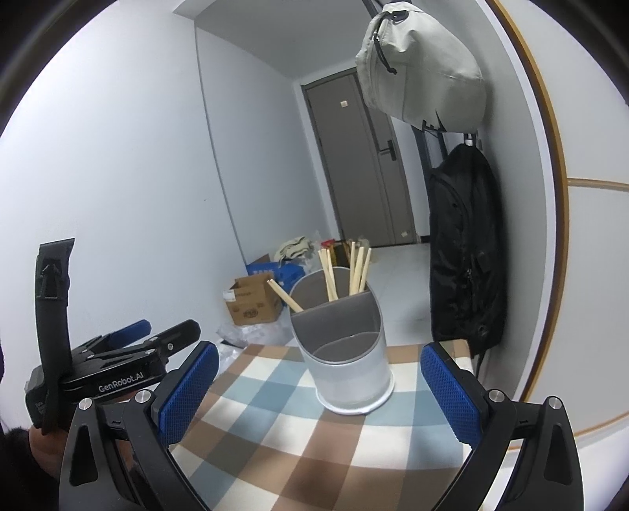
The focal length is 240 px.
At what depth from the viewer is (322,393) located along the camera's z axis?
11.49 inches

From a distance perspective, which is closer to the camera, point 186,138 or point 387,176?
point 186,138

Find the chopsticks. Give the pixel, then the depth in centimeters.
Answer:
(354, 271), 31.6 centimeters

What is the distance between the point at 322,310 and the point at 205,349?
0.208m

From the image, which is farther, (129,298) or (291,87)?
(291,87)

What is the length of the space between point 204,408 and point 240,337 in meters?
0.855

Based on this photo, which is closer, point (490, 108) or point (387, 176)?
point (490, 108)

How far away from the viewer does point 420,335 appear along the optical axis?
102.7cm

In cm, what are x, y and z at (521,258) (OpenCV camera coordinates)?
(31.3, -2.3, 28.4)

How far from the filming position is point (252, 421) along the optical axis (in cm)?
29.7

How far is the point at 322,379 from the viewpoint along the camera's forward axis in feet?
0.873

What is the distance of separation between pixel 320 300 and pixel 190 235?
42.66 inches

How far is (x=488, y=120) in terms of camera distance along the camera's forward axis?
0.271 metres

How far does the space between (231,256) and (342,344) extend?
1264mm

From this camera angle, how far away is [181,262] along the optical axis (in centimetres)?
107.2

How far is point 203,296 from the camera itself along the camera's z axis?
3.866 ft

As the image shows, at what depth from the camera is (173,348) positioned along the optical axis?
0.140 metres

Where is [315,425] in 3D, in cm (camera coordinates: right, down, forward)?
(-0.9, 20.1, 27.5)
